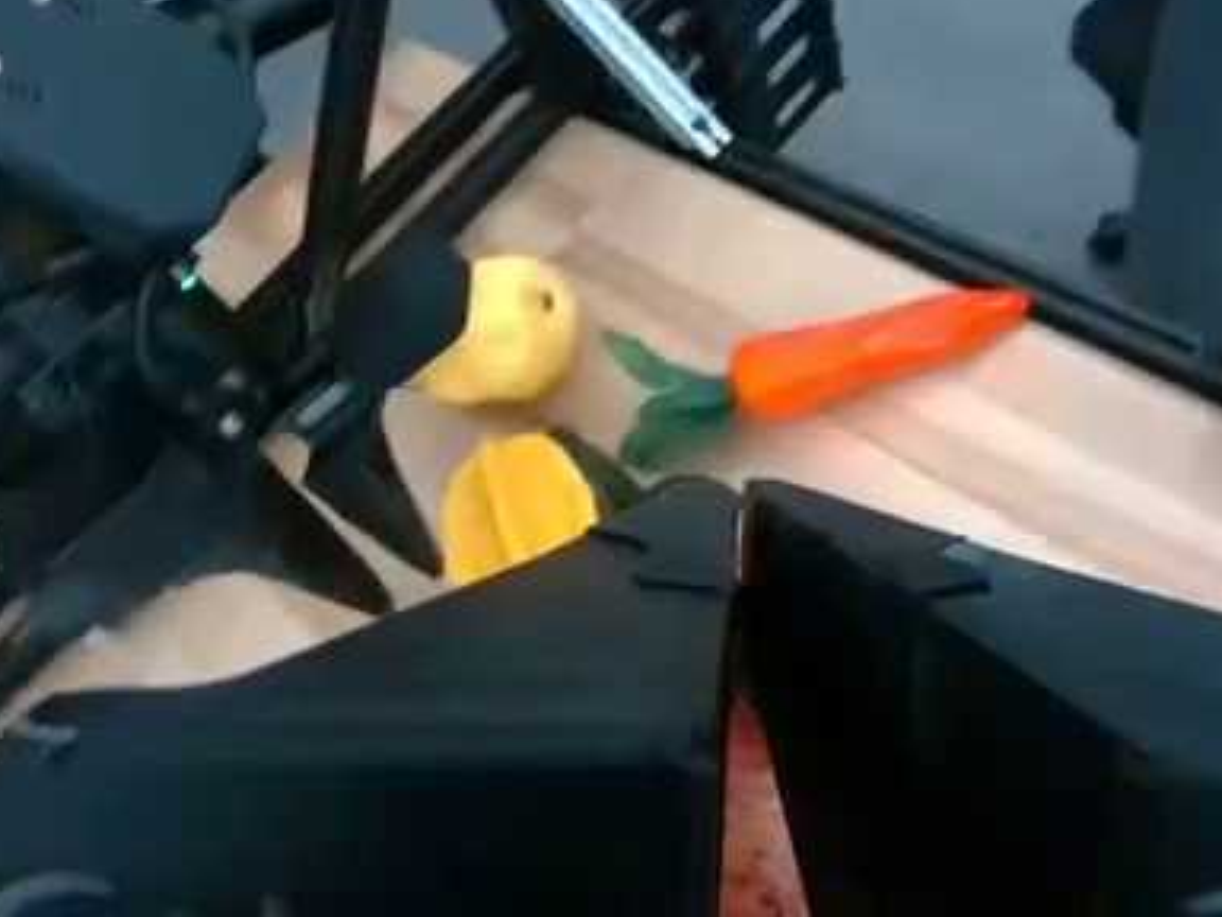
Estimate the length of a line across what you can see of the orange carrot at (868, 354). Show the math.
Actual size ≈ 14.4 cm
Endpoints: (734, 386), (1022, 318)
Size in the image = √((1022 - 734)² + (386 - 318)²) = 296 px
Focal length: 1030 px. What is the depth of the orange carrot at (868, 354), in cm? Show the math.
Depth = focal length · actual size / size in the image = 1030 · 14.4 / 296 = 50.1 cm
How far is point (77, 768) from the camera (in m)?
0.037
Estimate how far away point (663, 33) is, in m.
0.691
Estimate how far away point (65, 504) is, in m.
0.291
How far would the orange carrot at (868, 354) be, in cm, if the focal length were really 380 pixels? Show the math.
Depth = focal length · actual size / size in the image = 380 · 14.4 / 296 = 18.5 cm
